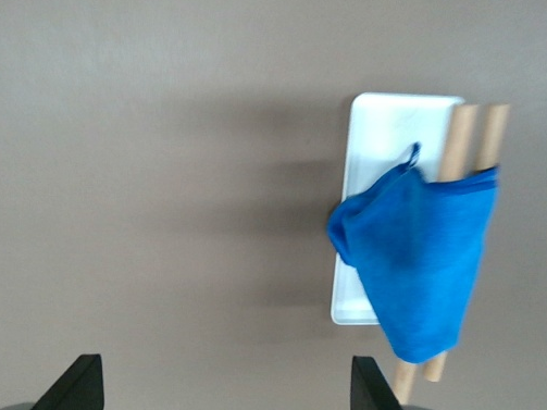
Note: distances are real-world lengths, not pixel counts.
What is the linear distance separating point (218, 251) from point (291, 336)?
0.130 meters

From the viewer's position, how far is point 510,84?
42.0cm

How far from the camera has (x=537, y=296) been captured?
0.485 metres

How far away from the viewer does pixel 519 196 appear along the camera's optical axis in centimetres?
45.1

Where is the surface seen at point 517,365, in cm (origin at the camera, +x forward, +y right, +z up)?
(50.7, 29.2, -19.3)

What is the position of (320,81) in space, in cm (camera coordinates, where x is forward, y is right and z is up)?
(39.8, 4.3, 11.5)

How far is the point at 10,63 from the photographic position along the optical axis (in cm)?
36.4

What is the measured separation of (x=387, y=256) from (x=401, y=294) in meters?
0.033

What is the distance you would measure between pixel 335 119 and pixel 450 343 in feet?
0.725

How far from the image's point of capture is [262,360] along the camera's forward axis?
46.8 cm

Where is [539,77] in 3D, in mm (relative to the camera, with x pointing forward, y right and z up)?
(421, 256, 122)

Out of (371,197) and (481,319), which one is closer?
(371,197)

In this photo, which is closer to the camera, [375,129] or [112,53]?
[112,53]

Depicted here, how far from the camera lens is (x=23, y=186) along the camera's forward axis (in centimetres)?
39.1

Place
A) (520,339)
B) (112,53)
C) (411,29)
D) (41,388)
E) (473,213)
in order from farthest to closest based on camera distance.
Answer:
1. (520,339)
2. (41,388)
3. (411,29)
4. (112,53)
5. (473,213)

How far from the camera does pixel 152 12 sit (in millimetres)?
368

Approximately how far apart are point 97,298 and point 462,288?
346mm

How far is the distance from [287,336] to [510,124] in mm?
316

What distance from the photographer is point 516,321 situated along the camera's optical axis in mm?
491

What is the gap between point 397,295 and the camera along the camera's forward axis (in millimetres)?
332

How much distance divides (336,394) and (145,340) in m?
0.231

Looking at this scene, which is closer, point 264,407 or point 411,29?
point 411,29

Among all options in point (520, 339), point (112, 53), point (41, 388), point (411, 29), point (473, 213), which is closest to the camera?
point (473, 213)
